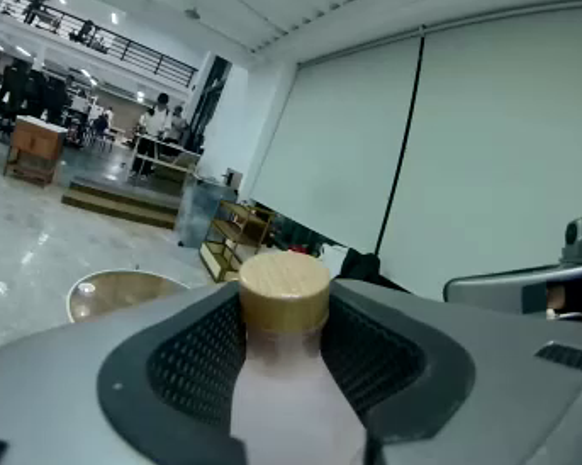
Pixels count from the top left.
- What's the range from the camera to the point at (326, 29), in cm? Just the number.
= 194.6
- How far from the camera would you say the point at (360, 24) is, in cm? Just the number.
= 165.2
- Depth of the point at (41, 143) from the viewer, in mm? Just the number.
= 2104
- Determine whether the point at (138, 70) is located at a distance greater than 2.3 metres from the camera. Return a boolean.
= True
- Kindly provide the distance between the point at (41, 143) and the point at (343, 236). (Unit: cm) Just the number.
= 340.7
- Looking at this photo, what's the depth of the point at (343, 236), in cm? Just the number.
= 202.7
